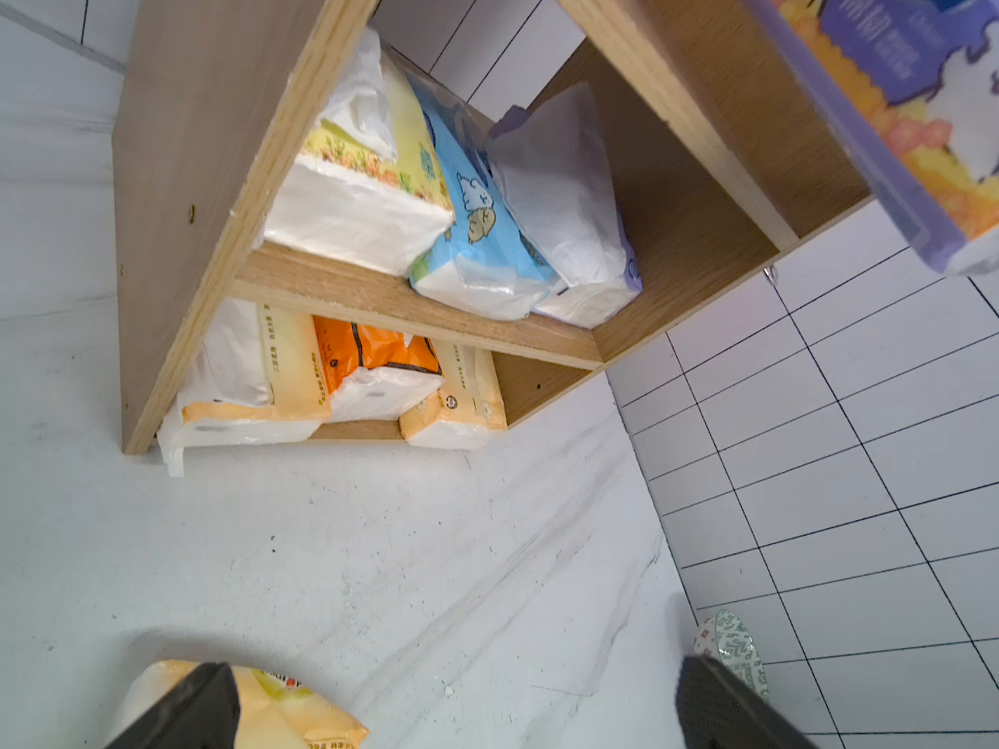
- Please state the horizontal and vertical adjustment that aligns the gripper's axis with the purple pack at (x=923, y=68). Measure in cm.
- It's 14.6 cm to the right and 11.0 cm up in the gripper's frame.
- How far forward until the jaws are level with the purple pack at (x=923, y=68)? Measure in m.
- Estimated 0.108 m.
